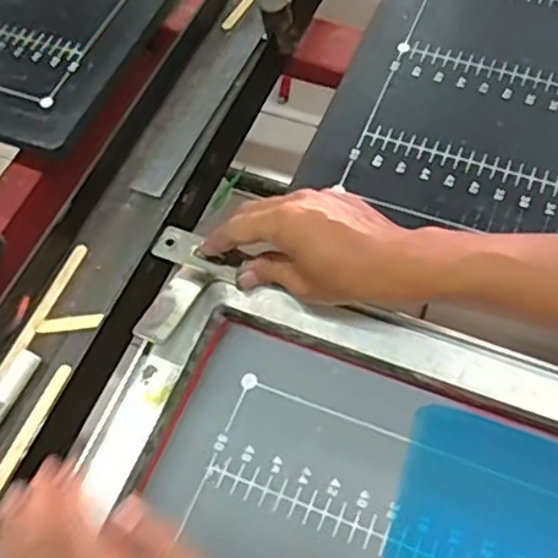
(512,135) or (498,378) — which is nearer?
(498,378)

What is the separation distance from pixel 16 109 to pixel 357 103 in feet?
0.985

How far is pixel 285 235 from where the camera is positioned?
0.449m

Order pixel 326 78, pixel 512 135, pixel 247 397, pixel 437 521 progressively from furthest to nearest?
pixel 326 78 > pixel 512 135 > pixel 247 397 > pixel 437 521

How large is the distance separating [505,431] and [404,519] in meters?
0.086

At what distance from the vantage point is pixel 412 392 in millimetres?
477

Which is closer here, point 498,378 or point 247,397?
point 498,378

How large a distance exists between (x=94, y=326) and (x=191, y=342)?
8.4 centimetres

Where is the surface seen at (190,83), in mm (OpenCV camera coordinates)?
(-76, -173, 627)

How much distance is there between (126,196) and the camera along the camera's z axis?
1.926 ft

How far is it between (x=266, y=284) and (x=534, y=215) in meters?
0.211

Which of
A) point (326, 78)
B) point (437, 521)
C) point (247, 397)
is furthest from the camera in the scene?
point (326, 78)

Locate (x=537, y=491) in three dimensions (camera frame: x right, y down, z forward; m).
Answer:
(0.162, 0.131, 0.438)

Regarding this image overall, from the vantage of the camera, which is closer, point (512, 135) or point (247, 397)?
point (247, 397)

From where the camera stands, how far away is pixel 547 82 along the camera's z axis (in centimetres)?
57.4

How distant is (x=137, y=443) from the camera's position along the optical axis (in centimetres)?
46.4

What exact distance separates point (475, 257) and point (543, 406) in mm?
108

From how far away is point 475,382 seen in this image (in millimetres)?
450

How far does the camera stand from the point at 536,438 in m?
0.454

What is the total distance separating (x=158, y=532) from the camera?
38.5cm

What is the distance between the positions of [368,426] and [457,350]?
77 mm

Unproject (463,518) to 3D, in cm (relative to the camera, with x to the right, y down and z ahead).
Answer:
(11.5, 14.6, 44.1)

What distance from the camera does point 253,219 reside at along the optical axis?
0.455 m
